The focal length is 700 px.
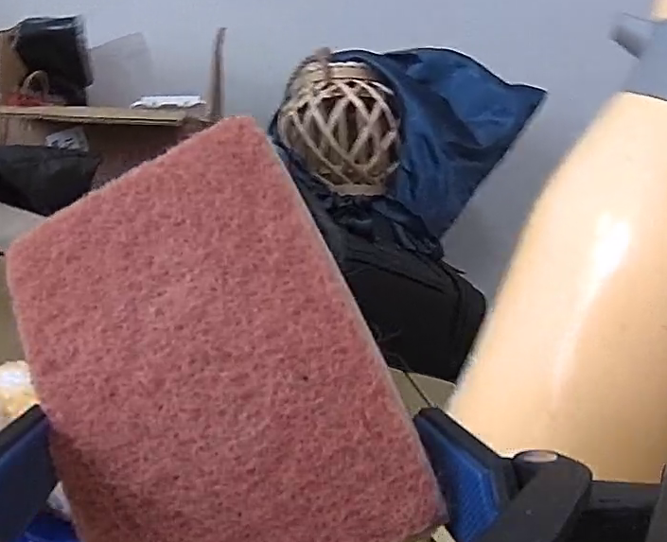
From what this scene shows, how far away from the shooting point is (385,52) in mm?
1130

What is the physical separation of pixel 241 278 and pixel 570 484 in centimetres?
6.6

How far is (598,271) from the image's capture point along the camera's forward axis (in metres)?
0.31

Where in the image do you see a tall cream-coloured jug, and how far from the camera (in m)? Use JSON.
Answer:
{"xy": [643, 281], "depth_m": 0.300}

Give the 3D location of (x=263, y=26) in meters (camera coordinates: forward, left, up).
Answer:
(1.073, 0.106, 0.391)

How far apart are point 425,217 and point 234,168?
2.880 feet

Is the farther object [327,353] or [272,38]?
[272,38]

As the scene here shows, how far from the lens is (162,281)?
0.13 m

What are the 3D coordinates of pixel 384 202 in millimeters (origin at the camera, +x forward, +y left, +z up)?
(993, -73, 96)

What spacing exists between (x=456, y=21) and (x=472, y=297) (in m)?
0.53

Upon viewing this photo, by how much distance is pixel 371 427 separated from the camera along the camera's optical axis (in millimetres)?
114

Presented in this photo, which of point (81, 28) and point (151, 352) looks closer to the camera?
point (151, 352)

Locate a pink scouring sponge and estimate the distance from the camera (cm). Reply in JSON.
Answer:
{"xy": [208, 375], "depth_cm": 11.9}

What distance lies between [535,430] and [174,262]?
0.804 ft

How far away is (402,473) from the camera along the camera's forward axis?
0.368 feet

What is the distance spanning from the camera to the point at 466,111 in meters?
1.00

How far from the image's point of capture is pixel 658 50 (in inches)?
12.78

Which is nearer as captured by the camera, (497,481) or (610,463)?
(497,481)

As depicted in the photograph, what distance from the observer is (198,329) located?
0.400ft
